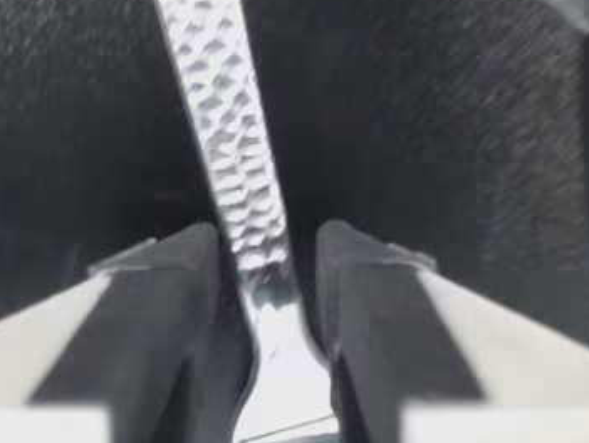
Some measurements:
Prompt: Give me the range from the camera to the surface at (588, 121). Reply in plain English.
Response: About 0.167 m from the camera.

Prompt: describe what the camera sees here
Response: Two dark gripper fingertips sit either side of a shiny silver metal utensil-like piece with a hammered-texture handle, over a dark surface.

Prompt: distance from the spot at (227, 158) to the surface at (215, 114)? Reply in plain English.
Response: Estimated: 0.007 m.

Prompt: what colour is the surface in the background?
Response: black or very dark grey

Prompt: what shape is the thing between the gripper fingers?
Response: It's a long, flat strip that flares out wider toward the bottom of the view.

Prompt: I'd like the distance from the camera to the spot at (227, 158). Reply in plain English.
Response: Close to 0.156 m.

